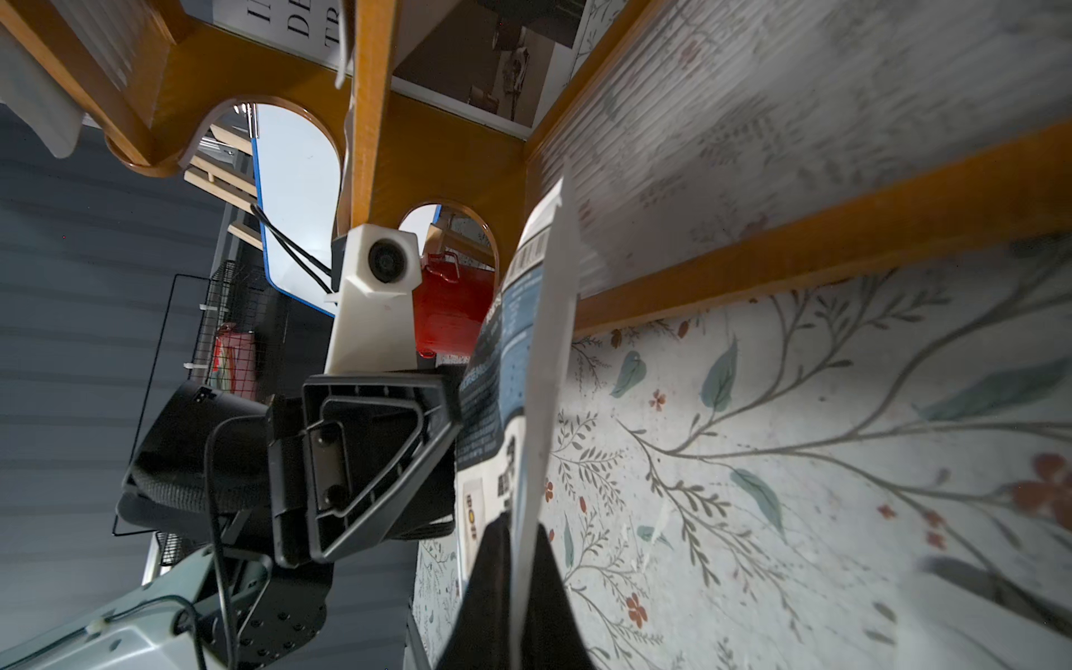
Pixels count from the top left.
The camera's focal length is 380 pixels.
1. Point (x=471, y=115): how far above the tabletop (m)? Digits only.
0.075
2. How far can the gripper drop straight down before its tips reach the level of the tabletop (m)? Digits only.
0.104
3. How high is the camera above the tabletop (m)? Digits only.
0.150
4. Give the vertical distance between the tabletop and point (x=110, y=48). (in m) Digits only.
0.291
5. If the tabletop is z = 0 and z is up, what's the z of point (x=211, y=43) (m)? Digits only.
0.262
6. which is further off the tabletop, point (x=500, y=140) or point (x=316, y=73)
point (x=316, y=73)
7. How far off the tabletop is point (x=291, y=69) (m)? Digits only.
0.214
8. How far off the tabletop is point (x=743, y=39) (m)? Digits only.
0.000
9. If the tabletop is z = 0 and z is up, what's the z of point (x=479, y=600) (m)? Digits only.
0.125
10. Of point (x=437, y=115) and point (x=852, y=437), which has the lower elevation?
point (x=852, y=437)
